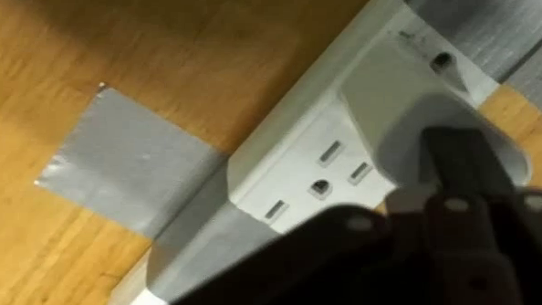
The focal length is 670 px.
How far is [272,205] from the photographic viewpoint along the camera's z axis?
223 millimetres

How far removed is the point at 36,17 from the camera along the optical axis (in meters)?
0.213

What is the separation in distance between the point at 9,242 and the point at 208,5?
119 millimetres

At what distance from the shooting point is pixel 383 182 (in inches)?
8.61

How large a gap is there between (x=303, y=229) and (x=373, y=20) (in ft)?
0.330

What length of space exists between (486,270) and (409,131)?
0.072 m

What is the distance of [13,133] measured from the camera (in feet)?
0.770

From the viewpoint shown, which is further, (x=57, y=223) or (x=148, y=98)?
(x=57, y=223)

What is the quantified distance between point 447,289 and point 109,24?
0.156 meters

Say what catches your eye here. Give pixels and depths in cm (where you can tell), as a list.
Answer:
- extension cord (299, 160)
- jointed links (254, 289): 10.2 cm

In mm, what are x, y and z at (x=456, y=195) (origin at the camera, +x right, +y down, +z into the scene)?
(37, 9, 129)

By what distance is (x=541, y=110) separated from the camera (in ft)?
0.780

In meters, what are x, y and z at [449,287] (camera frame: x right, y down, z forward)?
(0.025, 0.019, 0.093)

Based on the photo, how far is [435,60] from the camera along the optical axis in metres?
0.197

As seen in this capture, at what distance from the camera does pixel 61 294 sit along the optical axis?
0.899 feet

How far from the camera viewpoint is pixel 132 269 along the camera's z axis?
265 mm

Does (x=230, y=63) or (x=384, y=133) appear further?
(x=230, y=63)

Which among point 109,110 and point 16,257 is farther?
point 16,257
